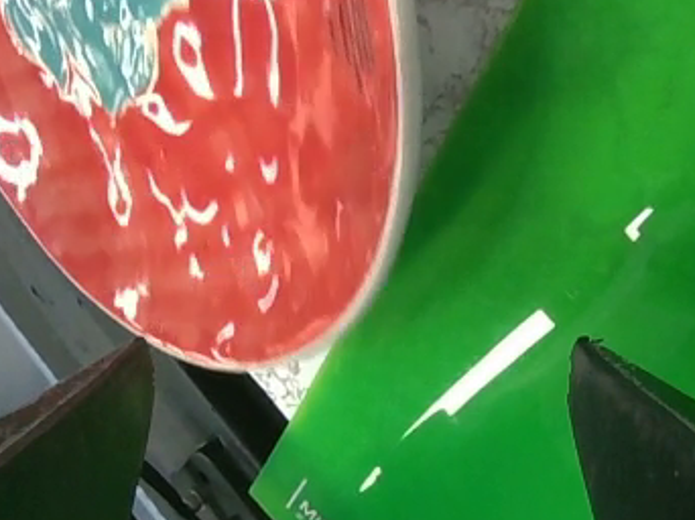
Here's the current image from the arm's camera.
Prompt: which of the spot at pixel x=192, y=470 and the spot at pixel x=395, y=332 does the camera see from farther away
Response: spot at pixel x=192, y=470

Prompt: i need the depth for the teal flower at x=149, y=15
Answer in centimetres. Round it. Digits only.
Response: 20

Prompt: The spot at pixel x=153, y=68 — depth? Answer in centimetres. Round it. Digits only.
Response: 21

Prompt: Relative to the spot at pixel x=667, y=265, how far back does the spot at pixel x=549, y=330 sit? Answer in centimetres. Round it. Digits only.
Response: 3

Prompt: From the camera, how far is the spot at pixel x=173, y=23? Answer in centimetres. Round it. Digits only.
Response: 20

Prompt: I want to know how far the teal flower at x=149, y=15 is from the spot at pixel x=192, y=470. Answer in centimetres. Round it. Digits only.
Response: 20

